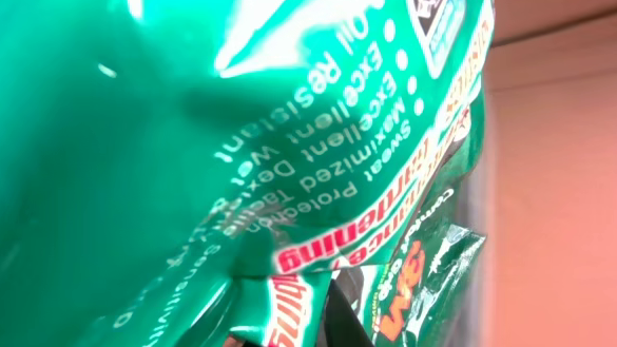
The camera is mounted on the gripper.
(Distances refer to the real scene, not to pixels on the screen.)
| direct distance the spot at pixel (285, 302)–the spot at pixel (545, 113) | 0.38 m. |
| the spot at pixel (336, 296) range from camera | 0.08 m. |
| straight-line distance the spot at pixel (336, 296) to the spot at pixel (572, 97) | 0.38 m. |
